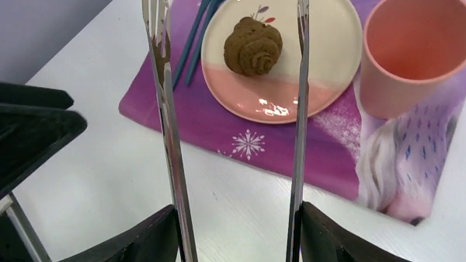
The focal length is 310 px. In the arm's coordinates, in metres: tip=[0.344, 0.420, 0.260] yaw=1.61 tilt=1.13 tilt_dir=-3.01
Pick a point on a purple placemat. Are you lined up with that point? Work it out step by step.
Purple placemat: at (195, 120)
Spot straight below the gripper: (285, 230)
Error right in the image ≈ -0.112 m
Error up in the image ≈ 0.146 m
Image right, in the arm's axes = (cos(yaw), sin(yaw)) = (cos(1.61), sin(1.61)) = (-0.039, 0.999)
Image up, in the arm's axes = (-sin(yaw), cos(yaw)) = (-0.999, -0.039)
Move = error right × image right + error up × image up = -0.112 × (-0.039, 0.999) + 0.146 × (-0.999, -0.039) = (-0.141, -0.118) m
New position = tip + move = (0.344, 0.420) + (-0.141, -0.118) = (0.203, 0.302) m
Distance to move = √((-0.141)² + (-0.118)²) = 0.184 m
Lined up (within 0.02 m)? 0.184 ≥ 0.02, so no
